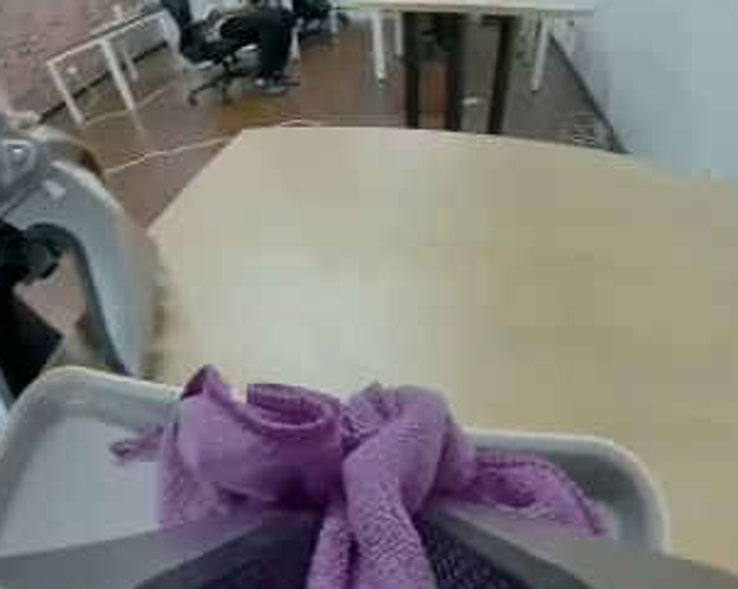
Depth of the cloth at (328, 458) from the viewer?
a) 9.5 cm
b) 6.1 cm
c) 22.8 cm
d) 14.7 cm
a
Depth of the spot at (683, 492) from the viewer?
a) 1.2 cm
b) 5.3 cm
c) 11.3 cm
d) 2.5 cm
c
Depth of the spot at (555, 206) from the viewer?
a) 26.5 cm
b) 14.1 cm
a
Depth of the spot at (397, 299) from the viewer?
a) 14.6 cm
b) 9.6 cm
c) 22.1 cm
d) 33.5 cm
c
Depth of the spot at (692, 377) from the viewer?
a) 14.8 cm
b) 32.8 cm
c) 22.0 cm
a
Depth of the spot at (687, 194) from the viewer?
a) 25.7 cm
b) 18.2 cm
a
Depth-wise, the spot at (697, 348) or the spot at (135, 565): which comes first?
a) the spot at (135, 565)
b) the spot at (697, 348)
a
